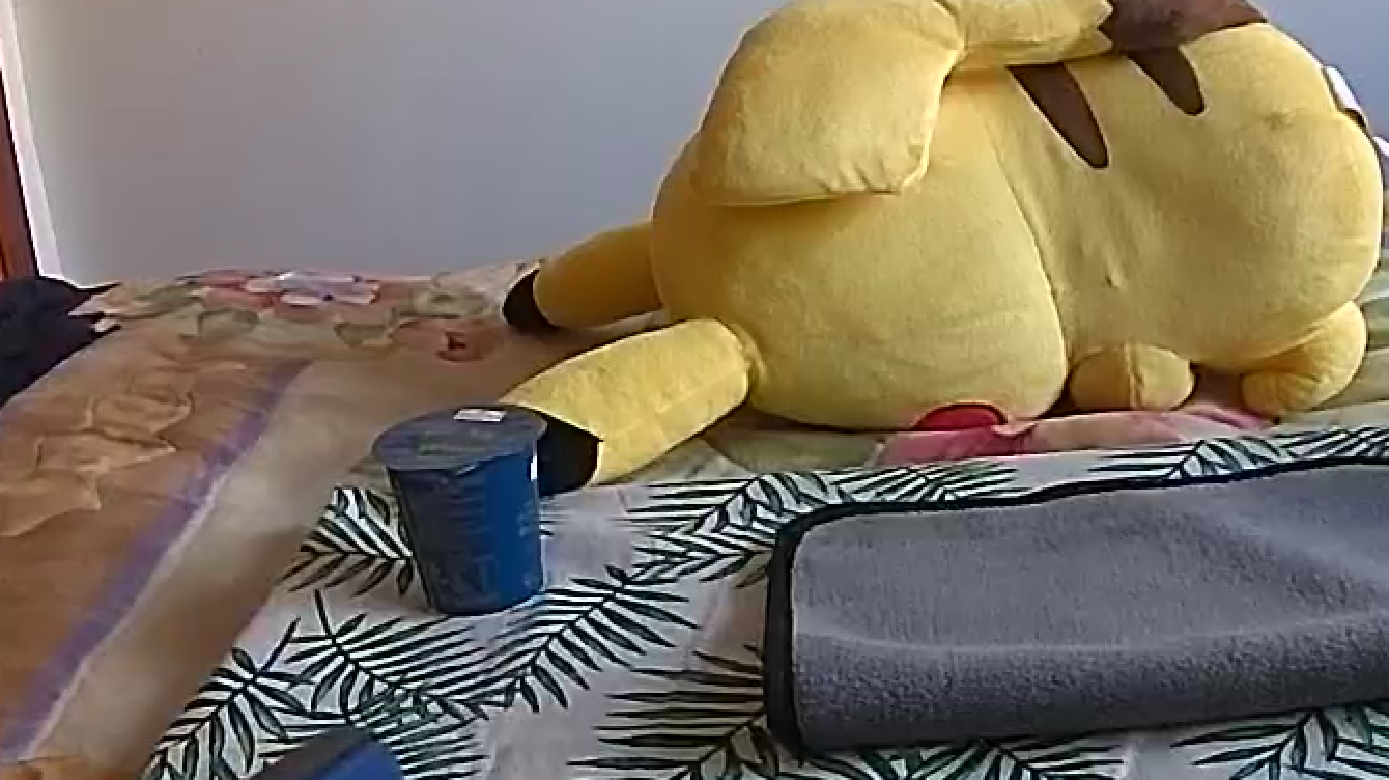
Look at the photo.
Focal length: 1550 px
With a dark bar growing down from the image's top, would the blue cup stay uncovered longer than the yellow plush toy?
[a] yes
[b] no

a

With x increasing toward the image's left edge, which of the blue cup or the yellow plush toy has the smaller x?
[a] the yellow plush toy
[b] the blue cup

a

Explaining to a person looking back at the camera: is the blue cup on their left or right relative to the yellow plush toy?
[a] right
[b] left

a

